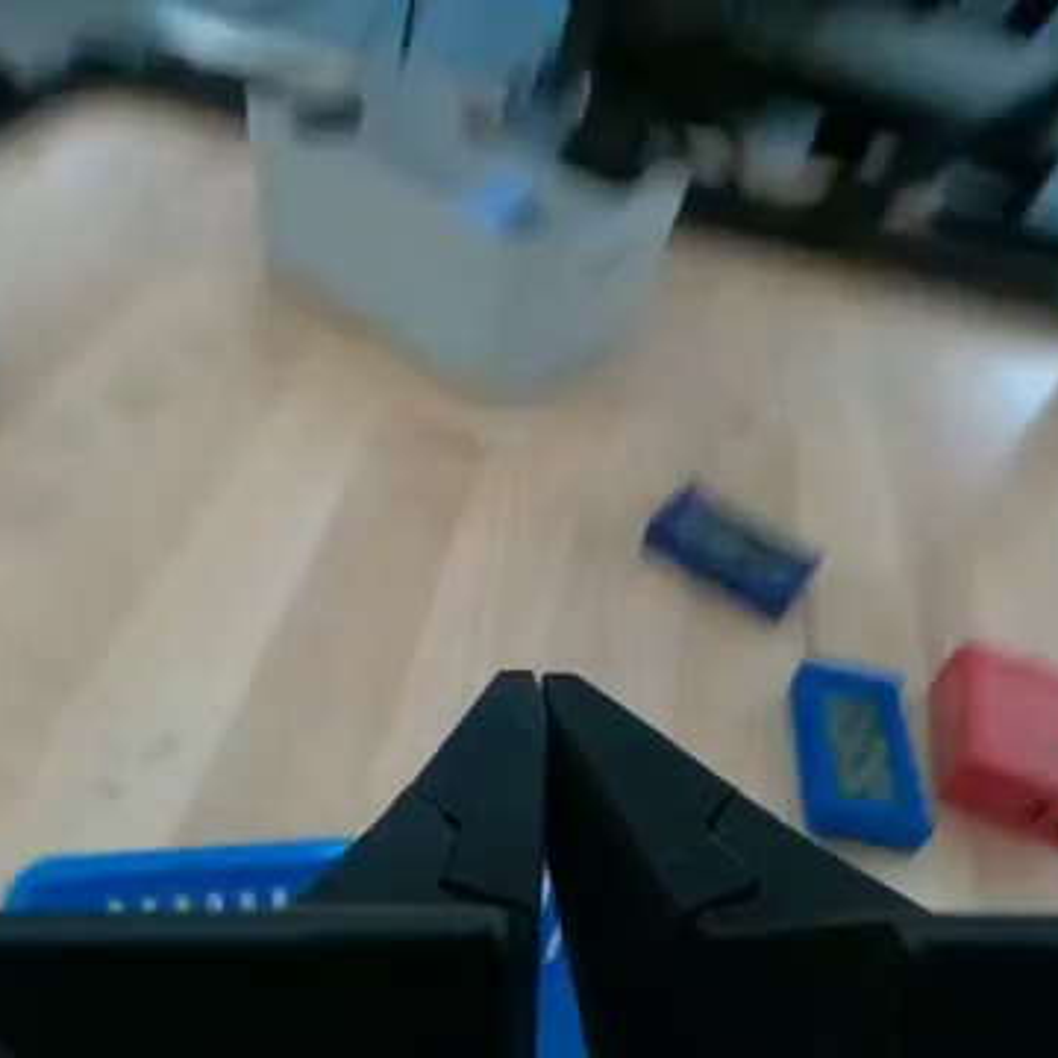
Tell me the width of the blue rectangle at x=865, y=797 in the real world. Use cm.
Roughly 3.7 cm
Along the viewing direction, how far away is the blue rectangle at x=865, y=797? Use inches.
Roughly 11.6 in
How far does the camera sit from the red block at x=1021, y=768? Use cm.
Roughly 29.5 cm
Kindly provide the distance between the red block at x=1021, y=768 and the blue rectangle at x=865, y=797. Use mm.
Roughly 50 mm
